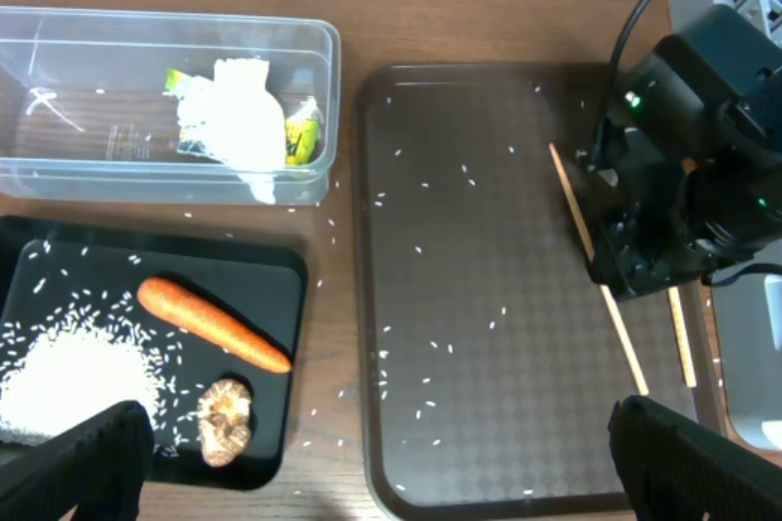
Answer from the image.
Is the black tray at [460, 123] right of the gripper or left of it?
right
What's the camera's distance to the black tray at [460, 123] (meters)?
approximately 0.473 m
